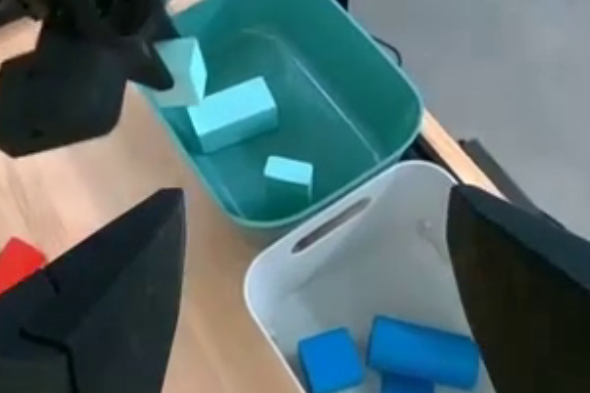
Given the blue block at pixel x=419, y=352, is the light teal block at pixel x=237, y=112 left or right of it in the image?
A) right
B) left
B
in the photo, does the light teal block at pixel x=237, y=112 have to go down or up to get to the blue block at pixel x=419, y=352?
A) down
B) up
A
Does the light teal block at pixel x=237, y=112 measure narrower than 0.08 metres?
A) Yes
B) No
A
